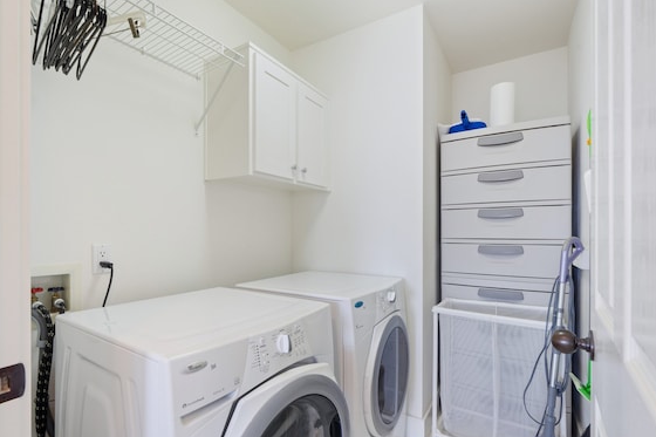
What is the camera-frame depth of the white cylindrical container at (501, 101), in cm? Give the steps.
Edge pixels: (501, 82), (501, 126)
Real size across the view ~ 29.1 cm
Size in the image = 126 - 82 = 44 px
Focal length ~ 340 px
Distance = focal length * real size / size in the image = 340 * 29.1 / 44 = 224.9 cm
